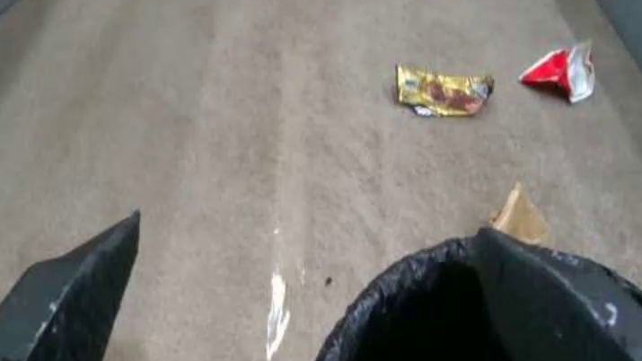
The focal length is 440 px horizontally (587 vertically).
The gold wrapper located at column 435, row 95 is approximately 6.8 cm in width.
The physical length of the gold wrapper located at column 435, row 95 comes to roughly 16.5 cm.
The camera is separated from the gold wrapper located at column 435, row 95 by 79.0 cm.
